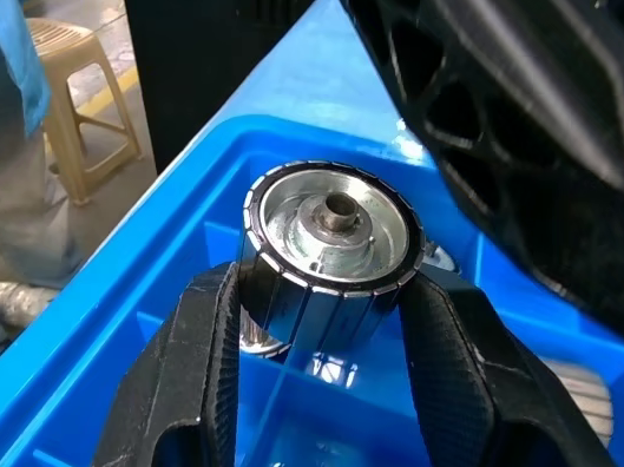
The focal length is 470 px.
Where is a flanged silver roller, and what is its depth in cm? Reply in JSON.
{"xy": [333, 238], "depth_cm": 8.5}
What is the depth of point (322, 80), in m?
0.367
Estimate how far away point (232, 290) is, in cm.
8.6
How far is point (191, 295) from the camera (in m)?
0.079
